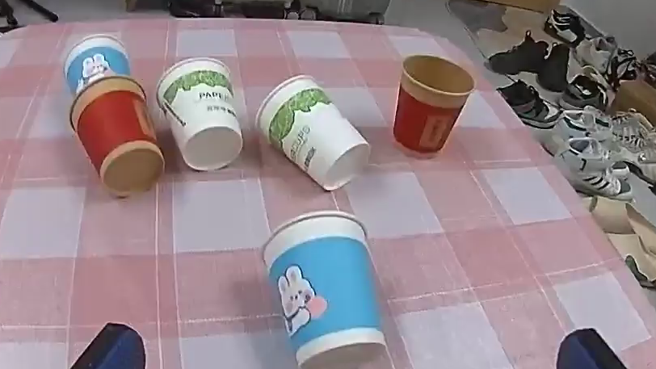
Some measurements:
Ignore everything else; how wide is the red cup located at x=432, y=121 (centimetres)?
6.1 centimetres.
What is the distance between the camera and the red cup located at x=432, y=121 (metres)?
0.466 metres.
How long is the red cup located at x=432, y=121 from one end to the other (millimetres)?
101 millimetres.
